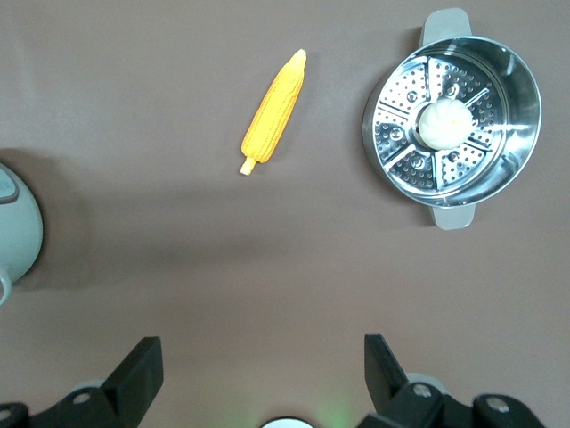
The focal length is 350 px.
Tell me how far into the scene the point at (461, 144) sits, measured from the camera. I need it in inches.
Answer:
21.1 inches
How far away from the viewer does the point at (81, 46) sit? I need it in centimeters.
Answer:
54.3 centimeters
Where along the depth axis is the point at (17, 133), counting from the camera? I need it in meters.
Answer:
0.573 meters
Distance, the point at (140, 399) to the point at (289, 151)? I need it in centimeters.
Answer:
48.5 centimeters
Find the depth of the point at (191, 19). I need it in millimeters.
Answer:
532 millimeters
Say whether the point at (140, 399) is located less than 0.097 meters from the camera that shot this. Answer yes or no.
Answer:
no
